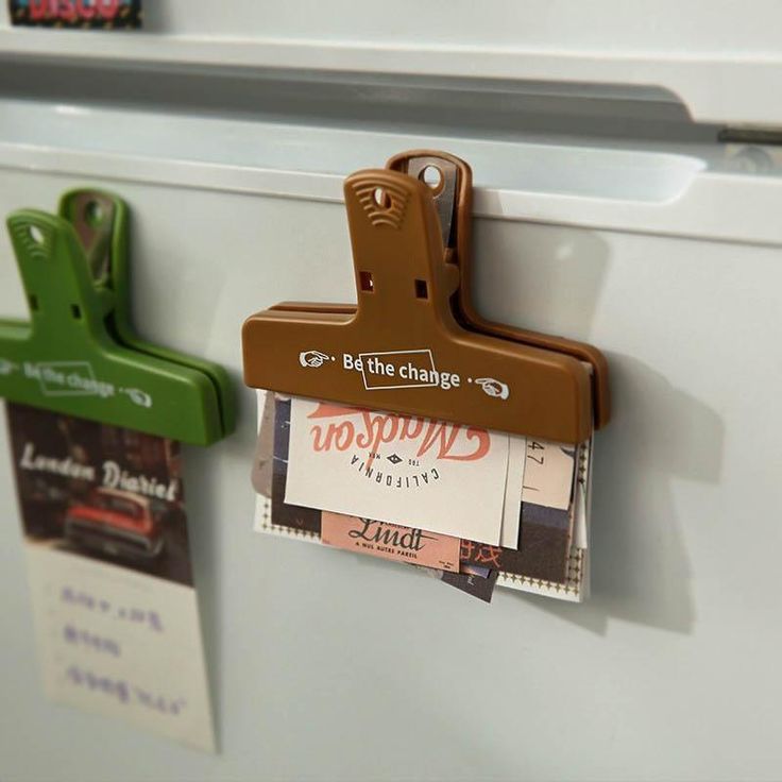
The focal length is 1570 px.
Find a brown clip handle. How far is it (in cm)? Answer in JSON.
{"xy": [397, 250], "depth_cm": 43.7}
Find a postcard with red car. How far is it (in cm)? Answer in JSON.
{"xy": [112, 573], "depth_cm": 55.3}
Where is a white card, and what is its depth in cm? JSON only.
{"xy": [397, 469], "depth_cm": 46.8}
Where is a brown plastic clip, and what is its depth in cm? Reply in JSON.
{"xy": [421, 324], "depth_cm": 44.4}
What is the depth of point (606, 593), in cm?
46.6
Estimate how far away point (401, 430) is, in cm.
46.5
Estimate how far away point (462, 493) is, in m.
0.460
